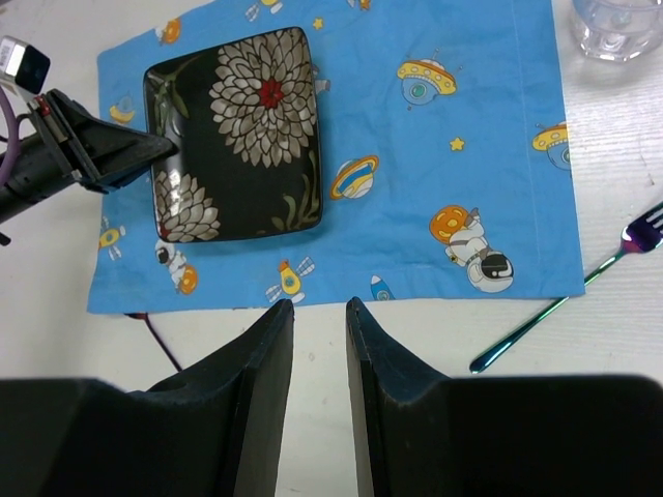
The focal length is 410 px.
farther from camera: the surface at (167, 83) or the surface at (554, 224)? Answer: surface at (167, 83)
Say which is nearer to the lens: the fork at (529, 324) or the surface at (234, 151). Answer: fork at (529, 324)
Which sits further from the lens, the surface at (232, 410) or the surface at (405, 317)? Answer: surface at (405, 317)
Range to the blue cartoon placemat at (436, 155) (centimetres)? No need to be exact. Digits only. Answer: 36
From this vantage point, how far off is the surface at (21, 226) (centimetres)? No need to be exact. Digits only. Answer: 65
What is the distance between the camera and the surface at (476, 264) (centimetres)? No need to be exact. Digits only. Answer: 34
